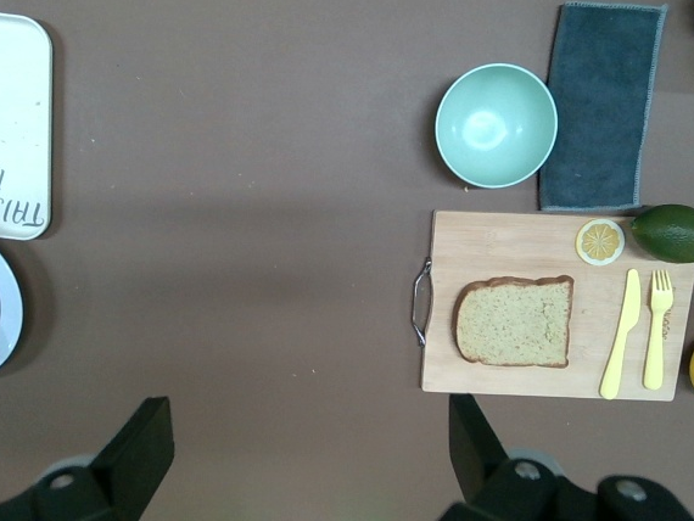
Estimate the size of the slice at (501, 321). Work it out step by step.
Actual size: about 13.6 cm
Edge pixels: (455, 321), (567, 321)
Size in pixels = 567 - 455 = 112 px
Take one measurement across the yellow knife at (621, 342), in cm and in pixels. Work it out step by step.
Actual size: about 16.6 cm
Edge pixels: (608, 399), (638, 274)
Size in pixels = sqrt((638 - 608)^2 + (399 - 274)^2) = 129 px
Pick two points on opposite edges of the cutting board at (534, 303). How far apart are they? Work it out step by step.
Actual size: about 32.4 cm
Edge pixels: (432, 300), (688, 310)
Size in pixels = sqrt((688 - 432)^2 + (310 - 300)^2) = 256 px
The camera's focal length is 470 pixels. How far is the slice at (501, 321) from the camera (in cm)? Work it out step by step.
Depth = focal length * actual size / size in pixels = 470 * 13.6 / 112 = 57.1 cm
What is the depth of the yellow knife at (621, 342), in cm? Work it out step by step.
Depth = focal length * actual size / size in pixels = 470 * 16.6 / 129 = 60.5 cm
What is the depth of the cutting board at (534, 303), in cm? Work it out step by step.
Depth = focal length * actual size / size in pixels = 470 * 32.4 / 256 = 59.5 cm
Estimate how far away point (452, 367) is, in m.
0.60
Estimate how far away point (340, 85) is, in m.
0.55
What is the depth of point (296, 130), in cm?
56.3
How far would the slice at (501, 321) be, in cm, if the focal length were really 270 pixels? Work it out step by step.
Depth = focal length * actual size / size in pixels = 270 * 13.6 / 112 = 32.8 cm
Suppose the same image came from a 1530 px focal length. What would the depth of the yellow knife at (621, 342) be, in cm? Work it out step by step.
Depth = focal length * actual size / size in pixels = 1530 * 16.6 / 129 = 196.9 cm
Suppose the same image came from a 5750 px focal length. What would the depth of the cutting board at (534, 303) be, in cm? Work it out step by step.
Depth = focal length * actual size / size in pixels = 5750 * 32.4 / 256 = 727.7 cm
